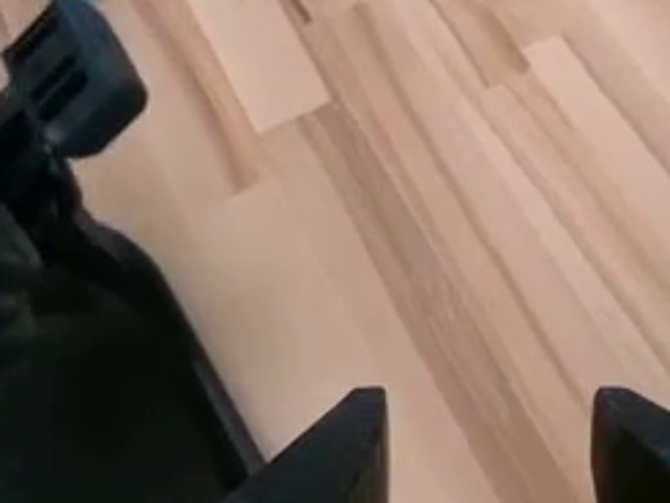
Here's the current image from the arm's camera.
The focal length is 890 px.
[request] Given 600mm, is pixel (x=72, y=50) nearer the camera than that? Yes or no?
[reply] Yes
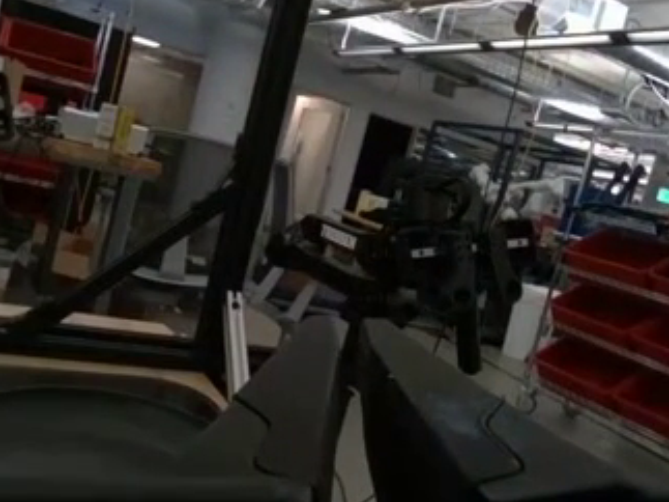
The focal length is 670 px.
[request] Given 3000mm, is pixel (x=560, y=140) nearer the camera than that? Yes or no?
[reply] No
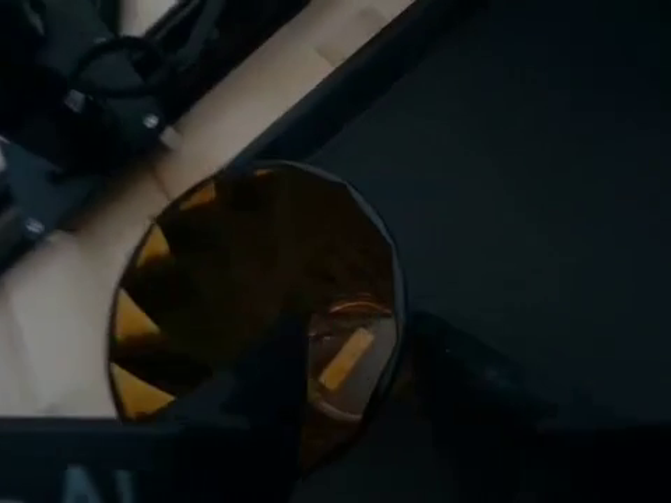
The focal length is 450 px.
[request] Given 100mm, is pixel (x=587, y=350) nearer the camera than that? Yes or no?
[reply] No
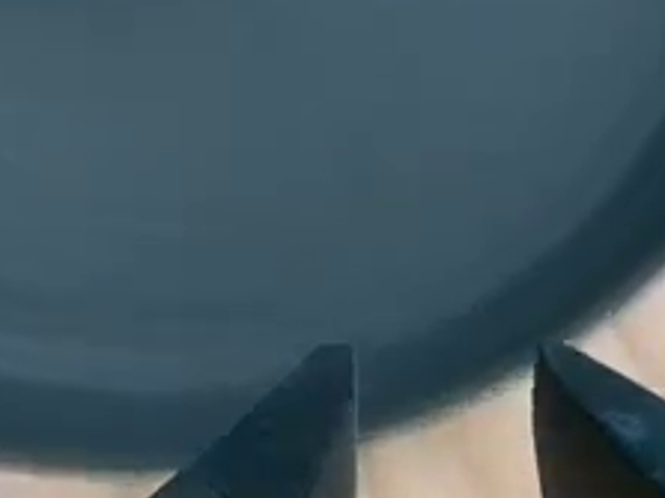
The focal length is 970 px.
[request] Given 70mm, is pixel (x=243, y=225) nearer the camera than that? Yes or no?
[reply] No
